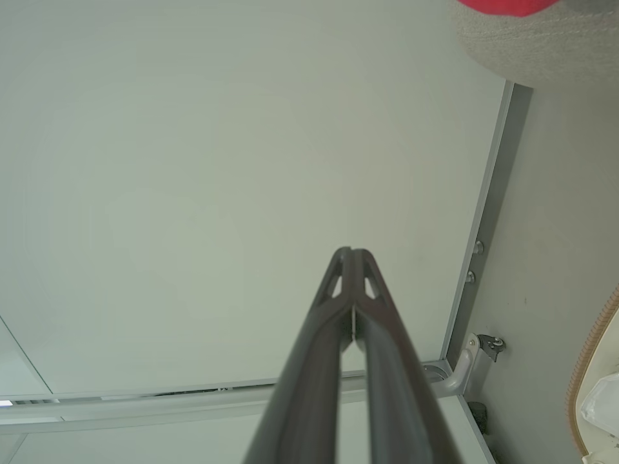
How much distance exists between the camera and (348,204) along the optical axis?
769 mm

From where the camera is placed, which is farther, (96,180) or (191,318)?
(191,318)

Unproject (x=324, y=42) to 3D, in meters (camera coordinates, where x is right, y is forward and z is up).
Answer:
(0.030, 0.627, 0.354)

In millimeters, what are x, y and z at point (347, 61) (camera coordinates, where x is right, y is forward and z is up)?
(75, 637, 327)

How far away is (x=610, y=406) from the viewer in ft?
1.082

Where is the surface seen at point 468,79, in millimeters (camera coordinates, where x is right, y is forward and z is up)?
(317, 634, 306)

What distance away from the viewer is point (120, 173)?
72.6cm

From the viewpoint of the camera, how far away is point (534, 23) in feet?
0.714

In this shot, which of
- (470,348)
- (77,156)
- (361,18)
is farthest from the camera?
(470,348)

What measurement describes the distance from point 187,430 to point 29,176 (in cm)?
70.9

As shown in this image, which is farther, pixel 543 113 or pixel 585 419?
pixel 543 113

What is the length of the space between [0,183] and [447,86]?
3.086 feet

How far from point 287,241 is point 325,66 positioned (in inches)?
15.45

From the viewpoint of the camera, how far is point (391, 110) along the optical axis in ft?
2.202

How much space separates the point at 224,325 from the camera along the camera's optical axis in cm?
91.4

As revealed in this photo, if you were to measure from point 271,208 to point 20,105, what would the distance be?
1.664 ft

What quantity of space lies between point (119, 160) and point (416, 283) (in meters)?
0.765

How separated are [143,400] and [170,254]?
48.7cm

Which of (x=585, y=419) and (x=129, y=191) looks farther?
(x=129, y=191)

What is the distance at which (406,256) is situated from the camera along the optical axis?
83.3cm

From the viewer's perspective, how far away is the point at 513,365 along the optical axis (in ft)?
2.343

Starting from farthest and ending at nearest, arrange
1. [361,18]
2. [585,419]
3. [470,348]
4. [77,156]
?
1. [470,348]
2. [77,156]
3. [361,18]
4. [585,419]

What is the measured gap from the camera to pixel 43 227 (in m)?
0.763
